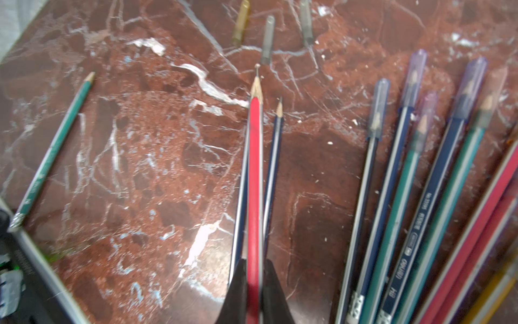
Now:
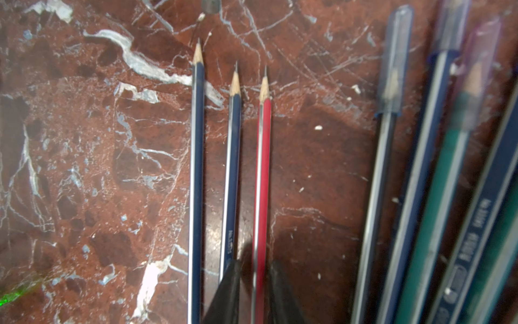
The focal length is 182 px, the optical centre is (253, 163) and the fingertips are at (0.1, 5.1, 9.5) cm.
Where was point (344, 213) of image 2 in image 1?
[344, 198]
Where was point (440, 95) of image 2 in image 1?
[403, 131]
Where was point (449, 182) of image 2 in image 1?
[407, 182]
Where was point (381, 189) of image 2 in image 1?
[367, 185]
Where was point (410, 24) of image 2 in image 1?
[387, 89]
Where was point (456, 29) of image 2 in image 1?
[412, 96]
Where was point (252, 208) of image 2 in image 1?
[283, 191]
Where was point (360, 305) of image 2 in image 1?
[351, 259]
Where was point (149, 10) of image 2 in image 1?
[221, 56]
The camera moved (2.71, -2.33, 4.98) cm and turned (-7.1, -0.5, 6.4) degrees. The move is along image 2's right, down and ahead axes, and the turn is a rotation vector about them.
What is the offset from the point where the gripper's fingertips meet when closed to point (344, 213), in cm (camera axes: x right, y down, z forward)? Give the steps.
Same point in image 1: (344, 198)
Lens distortion: small
Corrected for the turn = (344, 198) rotated by (7.1, 0.5, -6.4) degrees = (347, 165)
Disparity in y = 165 - 213 = -48 px
Pixels from centre = 165 - 163 = 2 px
Depth = (focal length * move down - pixels from centre * move ahead) / disparity = (182 * (-2.33) - 2 * 4.98) / (-48) = (-424.06 - 9.96) / (-48) = -434.02 / (-48) = 9.0 cm
Right of the camera ~ 4.5 cm
Down from the camera ~ 2.3 cm
From the fingertips = (right, down, depth) - fingertips = (4.5, 2.3, 9.0) - (0.1, 5.1, 9.5) = (4.4, -2.8, -0.5) cm
Would the fingertips close on that exact spot? no
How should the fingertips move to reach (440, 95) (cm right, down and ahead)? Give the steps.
Same point in image 1: (403, 131)
Lens distortion: small
Corrected for the turn = (403, 131) rotated by (7.1, 0.5, -6.4) degrees = (405, 89)
Disparity in x = 405 - 440 = -35 px
Pixels from centre = 405 - 253 = 152 px
Depth = (focal length * move right - pixels from centre * move ahead) / disparity = (182 * 2.71 - 152 * 4.98) / (-35) = (493.22 - 756.96) / (-35) = -263.74 / (-35) = 7.5 cm
Right of the camera ~ 7.8 cm
Down from the camera ~ -2.6 cm
From the fingertips = (right, down, depth) - fingertips = (7.8, -2.6, 7.5) - (0.1, 5.1, 9.5) = (7.7, -7.7, -2.0) cm
Would the fingertips close on that exact spot? no
